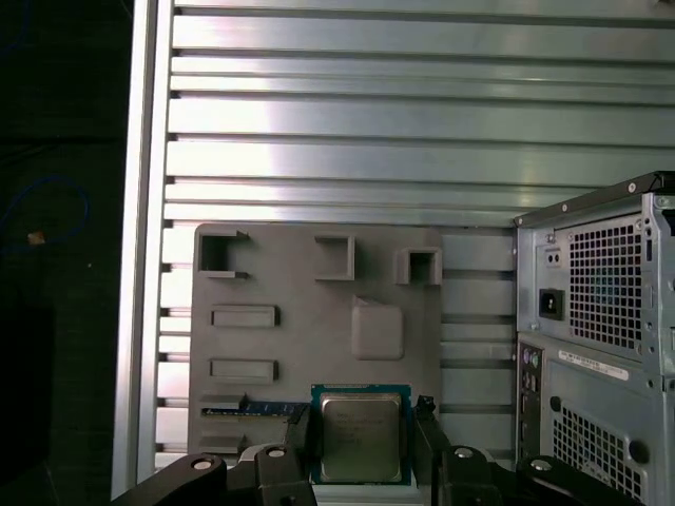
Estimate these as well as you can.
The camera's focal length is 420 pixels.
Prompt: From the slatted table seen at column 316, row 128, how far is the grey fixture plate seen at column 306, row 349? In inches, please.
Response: I get 7.9 in.

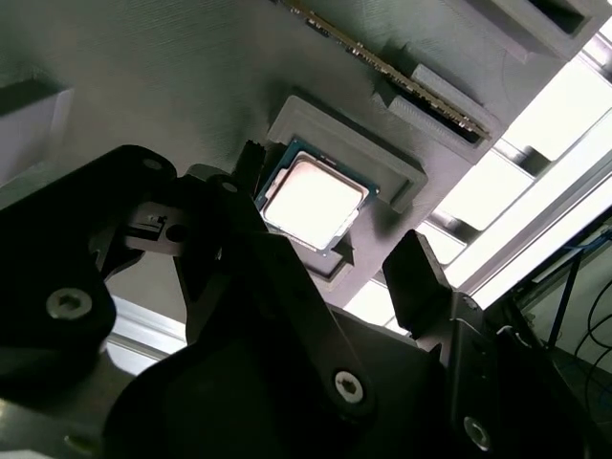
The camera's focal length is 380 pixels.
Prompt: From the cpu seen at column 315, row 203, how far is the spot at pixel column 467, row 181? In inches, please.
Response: I get 2.6 in.

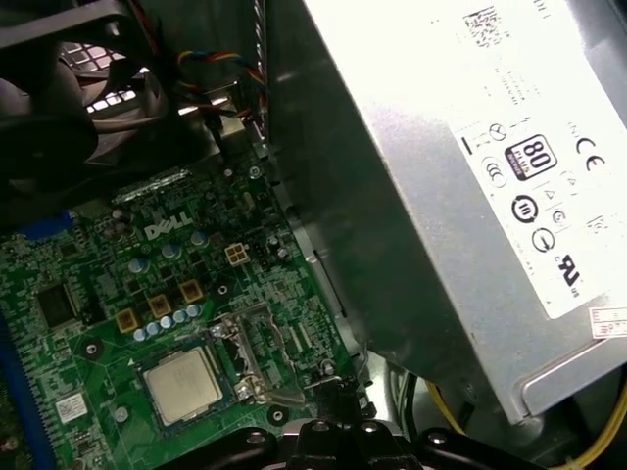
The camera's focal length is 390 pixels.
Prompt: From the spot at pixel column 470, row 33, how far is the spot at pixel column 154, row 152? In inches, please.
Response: I get 5.0 in.

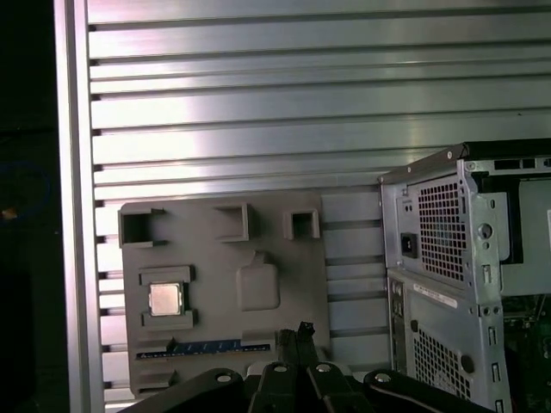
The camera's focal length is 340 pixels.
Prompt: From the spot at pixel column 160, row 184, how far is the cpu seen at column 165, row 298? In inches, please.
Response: I get 4.9 in.

